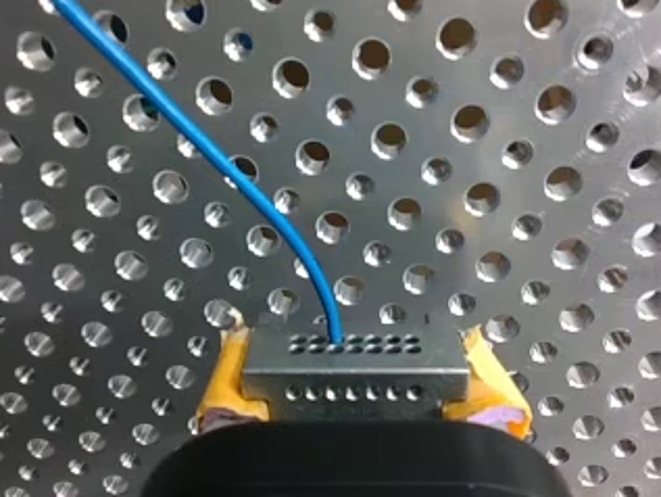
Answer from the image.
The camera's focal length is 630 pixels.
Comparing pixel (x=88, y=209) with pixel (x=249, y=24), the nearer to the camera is pixel (x=249, y=24).
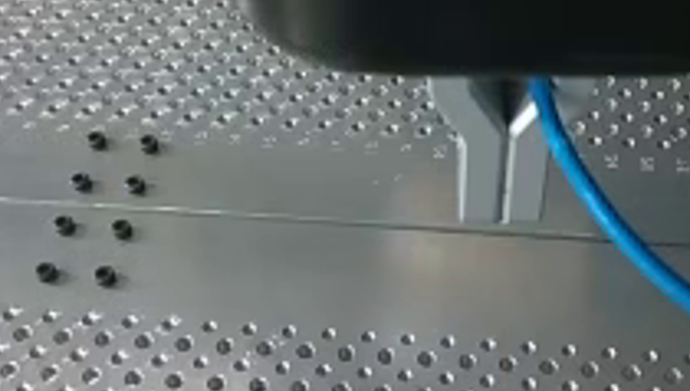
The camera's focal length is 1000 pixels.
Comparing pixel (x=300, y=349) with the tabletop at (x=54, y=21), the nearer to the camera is pixel (x=300, y=349).
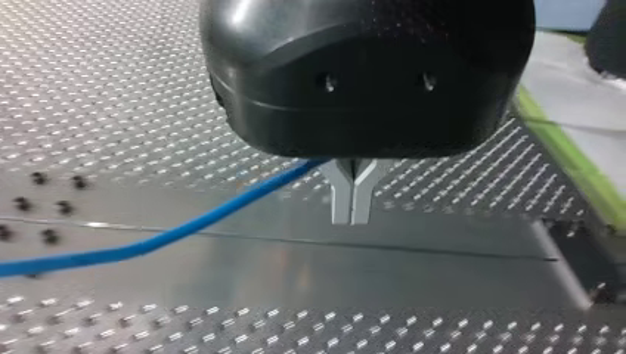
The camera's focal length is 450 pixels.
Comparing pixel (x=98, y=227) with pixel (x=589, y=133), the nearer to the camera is pixel (x=98, y=227).
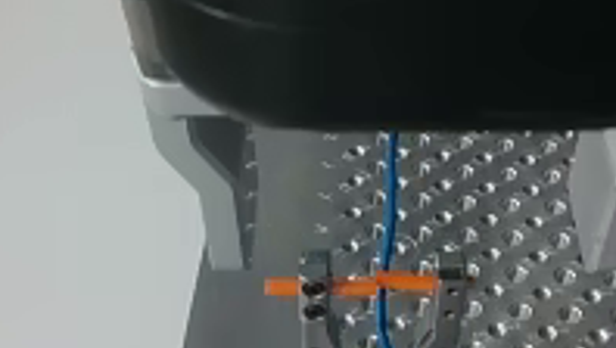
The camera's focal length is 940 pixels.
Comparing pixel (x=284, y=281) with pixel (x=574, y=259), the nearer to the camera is pixel (x=284, y=281).
